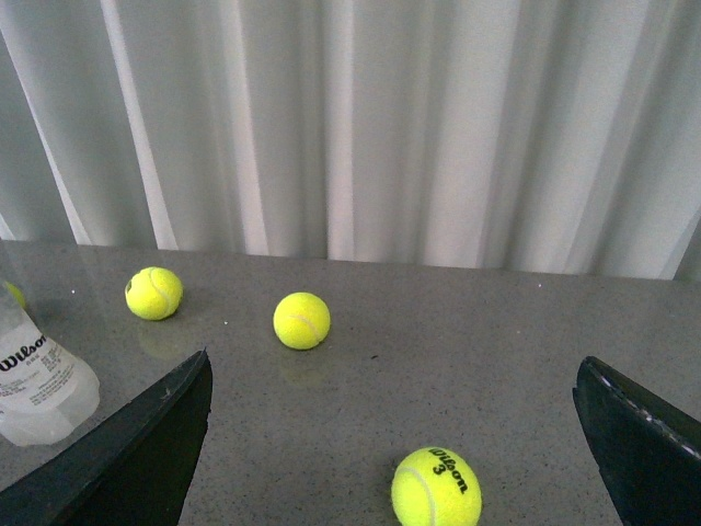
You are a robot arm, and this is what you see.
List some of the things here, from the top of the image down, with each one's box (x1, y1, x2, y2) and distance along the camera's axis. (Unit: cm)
- yellow tennis ball: [125, 267, 183, 320]; 54.1 cm
- yellow tennis ball: [273, 293, 331, 350]; 49.9 cm
- yellow tennis ball: [391, 447, 482, 526]; 31.2 cm

